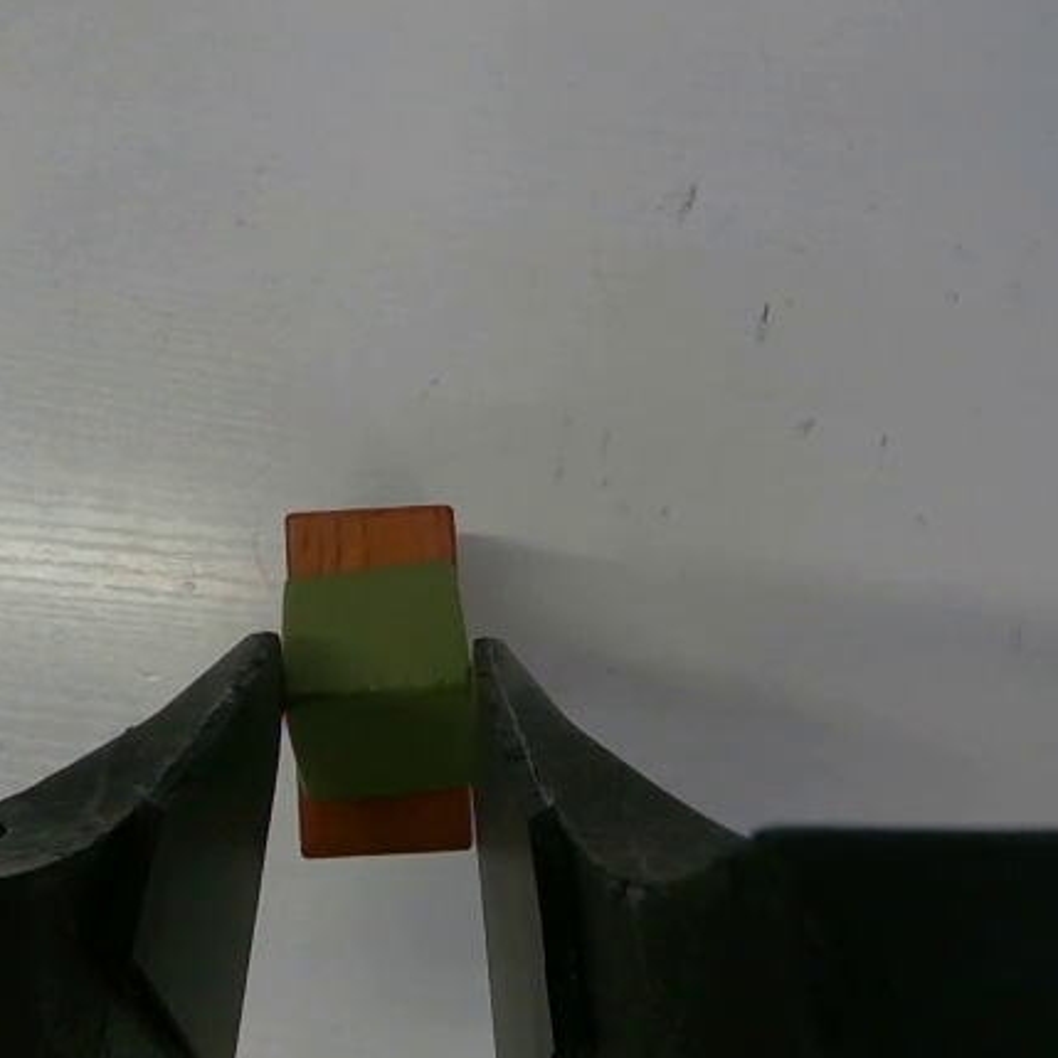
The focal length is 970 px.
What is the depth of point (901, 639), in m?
0.240
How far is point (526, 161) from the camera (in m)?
0.250
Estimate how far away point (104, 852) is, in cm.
7.0
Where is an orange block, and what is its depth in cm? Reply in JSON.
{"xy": [371, 541], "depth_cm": 16.5}
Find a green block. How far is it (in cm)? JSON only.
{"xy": [376, 639], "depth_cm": 15.1}
